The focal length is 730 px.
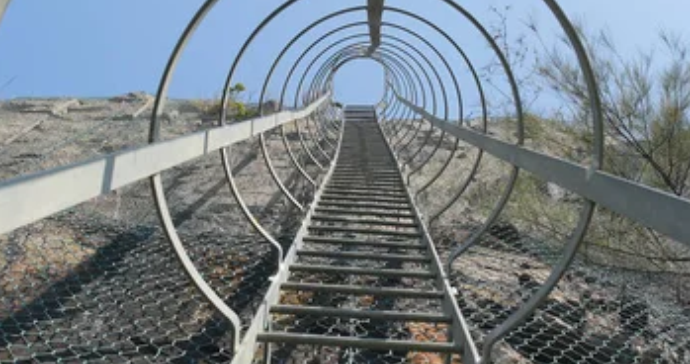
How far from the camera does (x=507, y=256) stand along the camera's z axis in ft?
18.0

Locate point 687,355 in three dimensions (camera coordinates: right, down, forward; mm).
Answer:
(1836, 927, 3907)

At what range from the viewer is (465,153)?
1042 centimetres

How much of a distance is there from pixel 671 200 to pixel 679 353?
2684 millimetres

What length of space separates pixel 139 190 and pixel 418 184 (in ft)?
10.4

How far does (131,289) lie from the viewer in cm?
372

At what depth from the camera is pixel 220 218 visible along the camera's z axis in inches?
225

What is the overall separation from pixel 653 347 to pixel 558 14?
6.64ft

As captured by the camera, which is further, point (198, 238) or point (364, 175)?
point (364, 175)

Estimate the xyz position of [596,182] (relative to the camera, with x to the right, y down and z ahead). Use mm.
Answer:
(715, 3, 2060)

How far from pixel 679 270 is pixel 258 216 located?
12.7 feet

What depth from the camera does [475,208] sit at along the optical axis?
7904mm

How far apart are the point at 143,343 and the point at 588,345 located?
237 centimetres

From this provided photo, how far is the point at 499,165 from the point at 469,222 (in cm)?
364

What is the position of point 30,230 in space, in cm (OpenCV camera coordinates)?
(-186, 28, 440)

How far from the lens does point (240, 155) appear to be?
28.9 ft

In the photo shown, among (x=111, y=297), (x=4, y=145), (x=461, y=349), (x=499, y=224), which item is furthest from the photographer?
(x=4, y=145)

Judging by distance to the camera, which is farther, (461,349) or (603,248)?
(603,248)

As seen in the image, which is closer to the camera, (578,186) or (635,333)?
(578,186)

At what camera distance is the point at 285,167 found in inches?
344

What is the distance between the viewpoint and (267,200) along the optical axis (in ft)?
21.0

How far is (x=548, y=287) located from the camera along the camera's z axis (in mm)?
2364

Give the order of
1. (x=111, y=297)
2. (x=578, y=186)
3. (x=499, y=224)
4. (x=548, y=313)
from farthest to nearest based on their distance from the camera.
1. (x=499, y=224)
2. (x=548, y=313)
3. (x=111, y=297)
4. (x=578, y=186)
